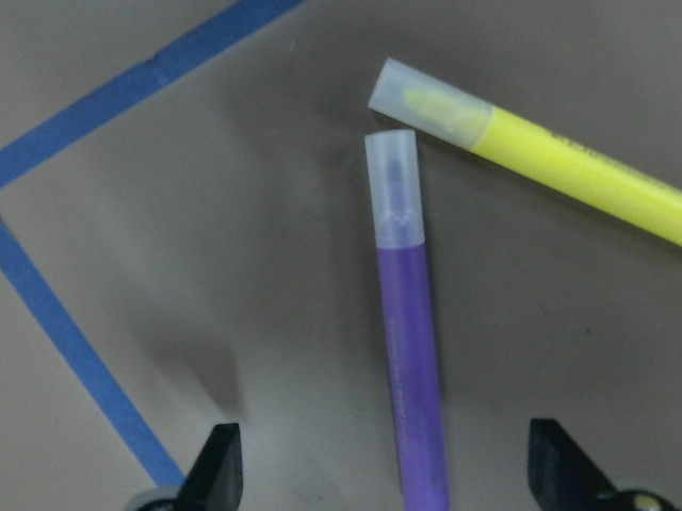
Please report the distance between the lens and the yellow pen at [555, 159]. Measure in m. Roughly 0.150 m.
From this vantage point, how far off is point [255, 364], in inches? Roughly 6.5 in.
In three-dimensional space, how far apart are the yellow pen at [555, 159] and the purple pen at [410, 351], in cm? Roughly 7.5 cm.
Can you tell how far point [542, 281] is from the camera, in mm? Roughly 167 mm.
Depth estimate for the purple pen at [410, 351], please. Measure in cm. Roughly 16.2 cm.
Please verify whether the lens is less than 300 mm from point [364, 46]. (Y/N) Y.
